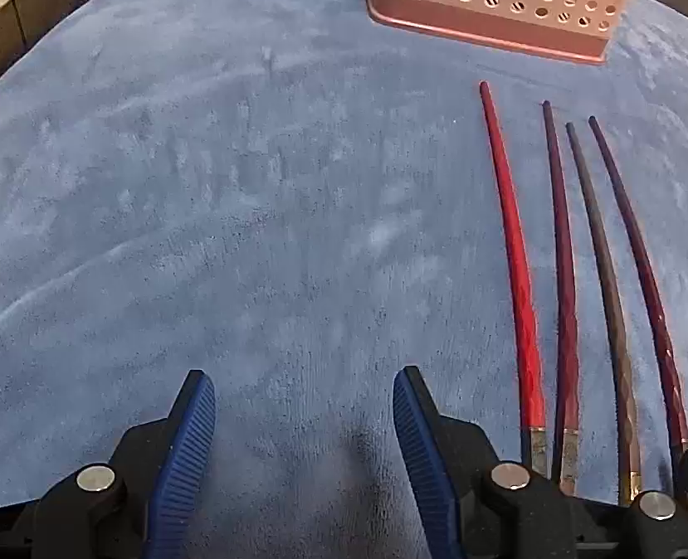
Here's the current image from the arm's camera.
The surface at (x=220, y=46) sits 269 millimeters from the camera.
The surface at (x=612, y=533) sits 71 millimeters from the camera.
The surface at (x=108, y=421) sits 153 millimeters from the camera.
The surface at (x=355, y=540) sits 146 millimeters from the camera.
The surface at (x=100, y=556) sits 62 millimeters from the camera.
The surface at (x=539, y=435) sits 168 millimeters from the camera.
